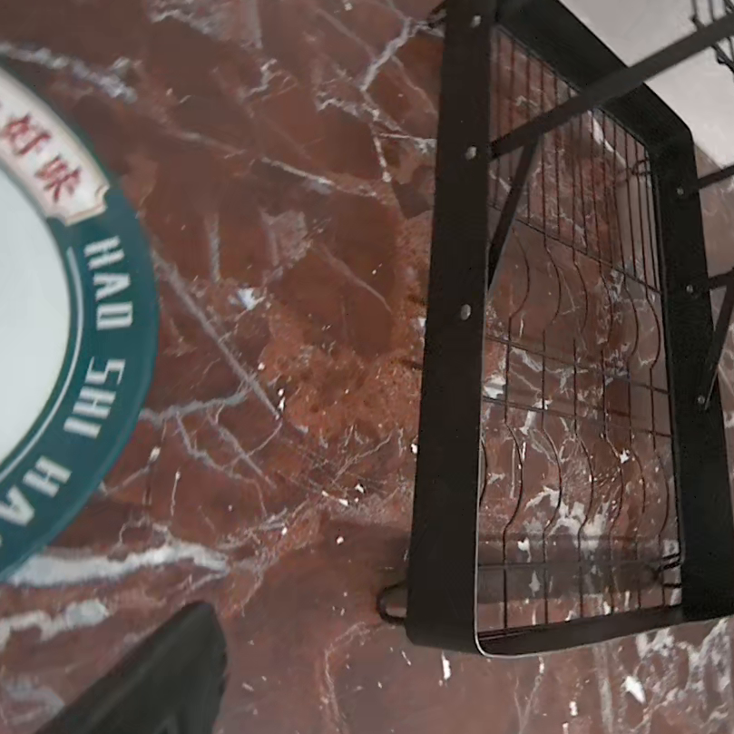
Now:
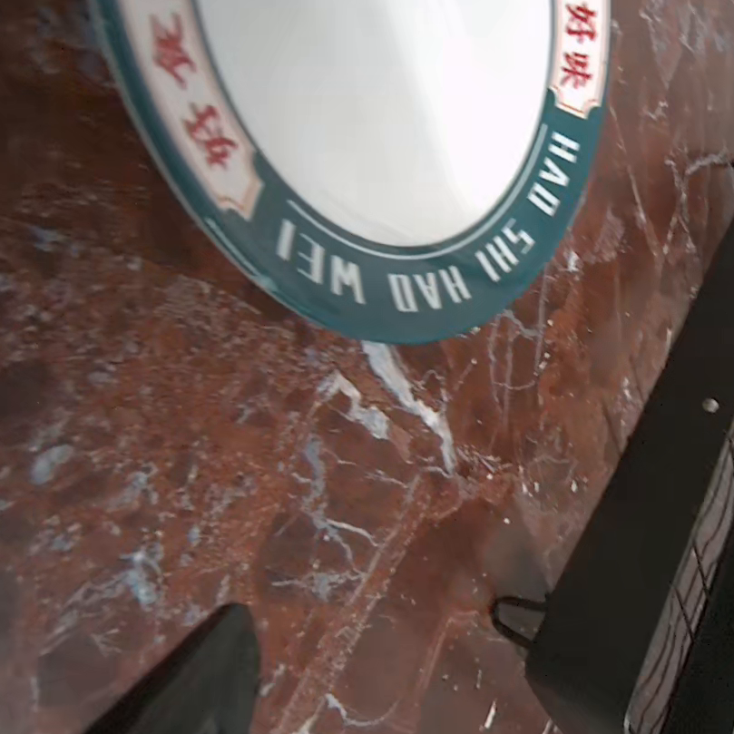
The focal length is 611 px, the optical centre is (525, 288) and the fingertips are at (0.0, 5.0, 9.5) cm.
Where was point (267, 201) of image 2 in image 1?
out of view
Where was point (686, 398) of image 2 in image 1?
[447, 317]
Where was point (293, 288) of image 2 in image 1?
out of view
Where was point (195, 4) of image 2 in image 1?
out of view
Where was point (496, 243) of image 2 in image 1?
[84, 397]
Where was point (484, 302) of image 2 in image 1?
[94, 462]
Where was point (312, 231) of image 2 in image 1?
out of view
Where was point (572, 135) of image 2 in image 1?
[103, 235]
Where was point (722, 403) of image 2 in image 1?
[473, 305]
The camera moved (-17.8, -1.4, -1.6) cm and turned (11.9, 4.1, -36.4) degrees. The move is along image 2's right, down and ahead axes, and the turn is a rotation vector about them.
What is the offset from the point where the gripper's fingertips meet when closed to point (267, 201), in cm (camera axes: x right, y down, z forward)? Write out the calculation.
In image 1: out of view, so can't triangulate
Depth by eye: about 15.7 cm
Right of the camera = (x - centre x) * depth / focal length = (267 - 525) * 15.7 / 611 = -6.6 cm
Down from the camera = (y - centre y) * depth / focal length = (201 - 288) * 15.7 / 611 = -2.2 cm
Offset = (right, down, depth) - fingertips = (-6.6, -2.2, 15.7) - (0.0, 5.0, 9.5) = (-6.6, -7.2, 6.2) cm
Between the fingers? no
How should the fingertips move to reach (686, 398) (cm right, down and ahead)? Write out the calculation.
In image 1: (447, 317)
Lens distortion: small
Corrected for the turn = (447, 317) rotated by (-11.9, -4.1, 36.4) degrees = (361, 371)
Disparity in x = 361 - 686 = -325 px
Pixels from centre = 361 - 525 = -164 px
Depth = (focal length * move right - pixels from centre * move ahead) / disparity = (611 * (-17.8) - (-164) * (-1.6)) / (-325) = (-10875.8 - 262.4) / (-325) = -11138.2 / (-325) = 34.3 cm
Right of the camera: about 9.0 cm
Down from the camera: about 5.8 cm
Offset = (right, down, depth) - fingertips = (9.0, 5.8, 34.3) - (0.0, 5.0, 9.5) = (9.0, 0.8, 24.8) cm
Between the fingers? no
